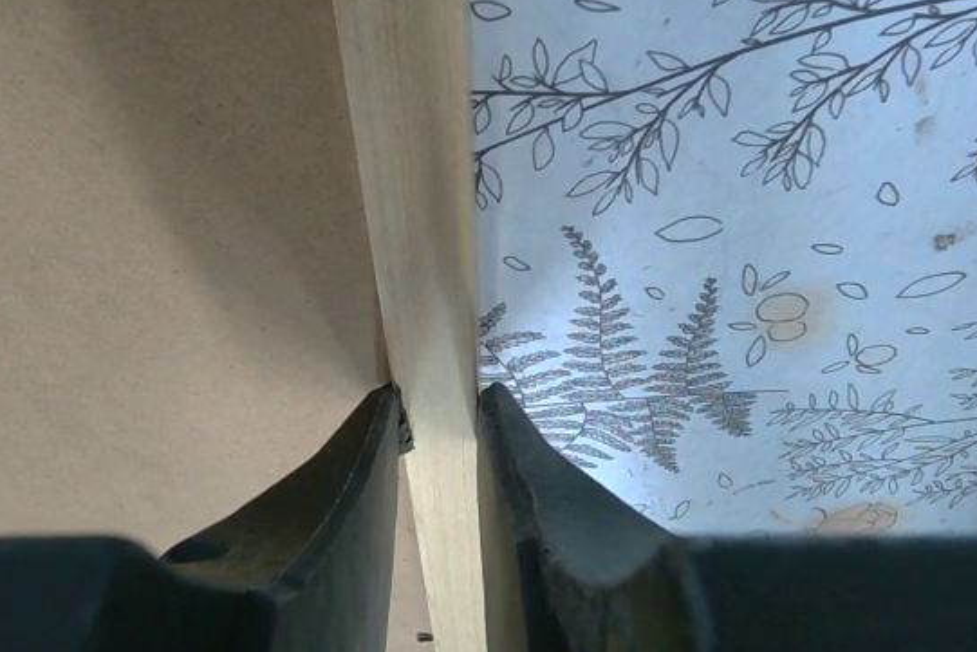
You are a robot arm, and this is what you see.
which one closer to gripper, the frame rail at (416, 132) or the cloth at (840, 132)?
The frame rail.
Gripper pointing at the board at (27, 186) with under 2 inches of offset from its axis? Reply YES or NO.
NO.
Tool tip moves 0.8 inches along its heading. Still short of the board at (27, 186) afterwards? Reply YES or NO.
NO.
